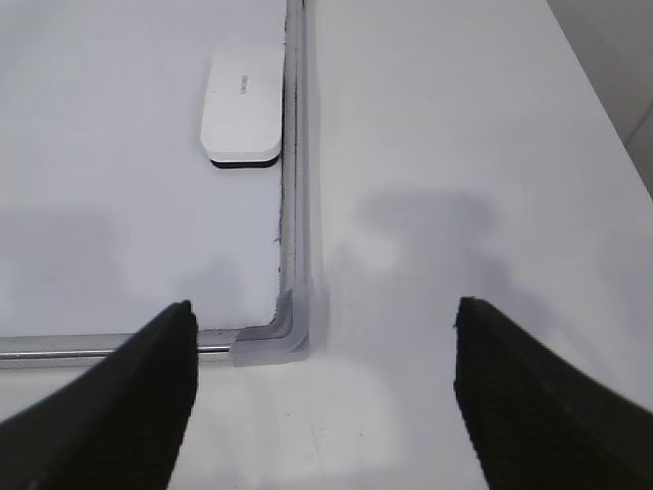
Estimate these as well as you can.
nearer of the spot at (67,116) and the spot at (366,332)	The spot at (366,332).
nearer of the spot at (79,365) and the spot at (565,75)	The spot at (79,365).
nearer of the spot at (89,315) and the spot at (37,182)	The spot at (89,315).
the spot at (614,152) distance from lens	41.7 centimetres.
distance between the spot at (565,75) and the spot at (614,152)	10.3 centimetres.
